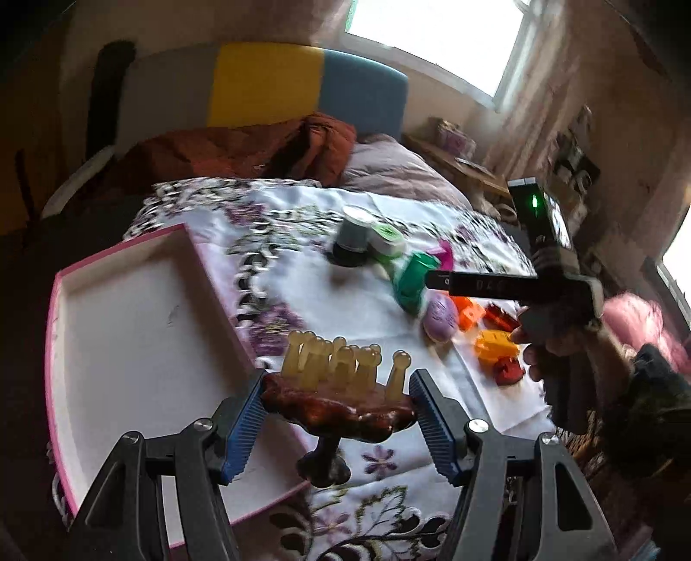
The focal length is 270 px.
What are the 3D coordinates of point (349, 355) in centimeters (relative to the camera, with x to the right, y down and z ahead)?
(0.4, 1.9, 9.3)

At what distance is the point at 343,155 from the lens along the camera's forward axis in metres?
0.65

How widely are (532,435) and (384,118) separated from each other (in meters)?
1.07

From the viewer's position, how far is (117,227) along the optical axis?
280 mm

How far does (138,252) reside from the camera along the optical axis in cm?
24.1

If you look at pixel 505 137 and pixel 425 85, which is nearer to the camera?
pixel 425 85

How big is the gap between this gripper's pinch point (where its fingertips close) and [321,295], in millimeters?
159

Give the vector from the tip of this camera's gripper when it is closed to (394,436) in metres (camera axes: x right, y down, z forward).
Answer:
(0.044, 0.074, 0.062)

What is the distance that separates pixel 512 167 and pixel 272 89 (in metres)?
1.42

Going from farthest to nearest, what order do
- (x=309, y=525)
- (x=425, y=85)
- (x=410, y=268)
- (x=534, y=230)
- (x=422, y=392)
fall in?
1. (x=425, y=85)
2. (x=410, y=268)
3. (x=534, y=230)
4. (x=309, y=525)
5. (x=422, y=392)

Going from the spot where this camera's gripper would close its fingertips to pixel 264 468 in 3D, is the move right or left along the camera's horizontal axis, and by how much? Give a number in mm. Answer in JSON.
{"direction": "left", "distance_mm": 52}

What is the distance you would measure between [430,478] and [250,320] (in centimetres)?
21.2

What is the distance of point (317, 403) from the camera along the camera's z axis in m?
0.08

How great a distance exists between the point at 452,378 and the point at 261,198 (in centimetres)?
37.2

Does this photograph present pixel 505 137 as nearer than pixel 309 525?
No

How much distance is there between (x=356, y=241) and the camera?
31.5 centimetres

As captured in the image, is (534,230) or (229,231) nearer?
(534,230)

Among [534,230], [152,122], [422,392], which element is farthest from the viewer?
[152,122]

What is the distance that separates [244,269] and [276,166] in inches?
17.33

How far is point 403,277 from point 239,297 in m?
0.19

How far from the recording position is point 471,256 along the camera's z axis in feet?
1.48

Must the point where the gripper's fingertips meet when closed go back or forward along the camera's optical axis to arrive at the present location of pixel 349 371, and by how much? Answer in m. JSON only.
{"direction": "back", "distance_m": 0.040}

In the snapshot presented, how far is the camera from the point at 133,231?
11.03 inches

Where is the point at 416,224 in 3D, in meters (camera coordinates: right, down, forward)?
(0.144, -0.144, 0.468)

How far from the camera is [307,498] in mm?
147

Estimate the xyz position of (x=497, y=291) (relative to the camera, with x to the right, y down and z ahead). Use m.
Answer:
(0.118, -0.008, 0.173)

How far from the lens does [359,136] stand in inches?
34.01
